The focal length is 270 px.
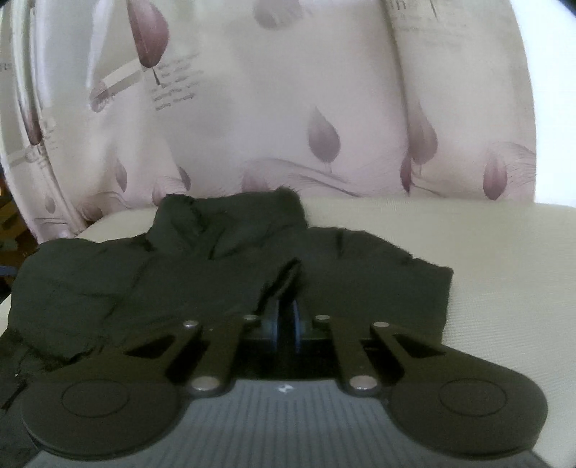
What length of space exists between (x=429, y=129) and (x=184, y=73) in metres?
0.38

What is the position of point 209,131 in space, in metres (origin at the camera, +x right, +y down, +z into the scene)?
(-0.134, -0.189, 0.409)

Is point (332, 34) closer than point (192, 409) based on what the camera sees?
No

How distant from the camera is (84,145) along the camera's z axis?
443mm

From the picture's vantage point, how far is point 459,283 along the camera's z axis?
22.7 centimetres

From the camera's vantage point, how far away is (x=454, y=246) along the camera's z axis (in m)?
0.27

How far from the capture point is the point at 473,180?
1.047 ft

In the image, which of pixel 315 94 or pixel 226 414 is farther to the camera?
pixel 315 94

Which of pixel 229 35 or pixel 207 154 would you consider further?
pixel 207 154

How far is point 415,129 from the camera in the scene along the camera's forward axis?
31.9 centimetres

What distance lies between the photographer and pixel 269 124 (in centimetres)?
38.3

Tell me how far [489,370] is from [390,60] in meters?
0.37

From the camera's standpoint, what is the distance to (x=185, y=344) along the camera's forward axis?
0.07 meters

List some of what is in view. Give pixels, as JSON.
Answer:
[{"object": "dark garment", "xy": [230, 274]}]

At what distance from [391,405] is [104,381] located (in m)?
0.07

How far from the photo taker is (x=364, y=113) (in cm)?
33.9

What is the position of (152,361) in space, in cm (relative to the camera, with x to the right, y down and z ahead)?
(-3.6, 3.1, 6.0)

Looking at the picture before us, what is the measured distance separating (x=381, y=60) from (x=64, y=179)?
2.383 ft
